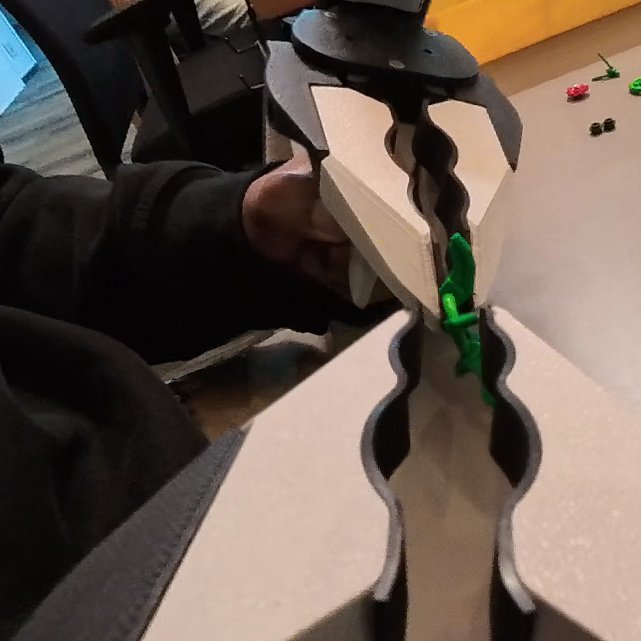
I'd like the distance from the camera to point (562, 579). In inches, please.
2.6
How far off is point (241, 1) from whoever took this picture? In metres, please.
1.518
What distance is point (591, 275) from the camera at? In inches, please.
10.3
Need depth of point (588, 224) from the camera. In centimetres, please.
29.1
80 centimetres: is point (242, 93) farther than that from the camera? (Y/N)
Y
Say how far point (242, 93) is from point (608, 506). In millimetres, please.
1110
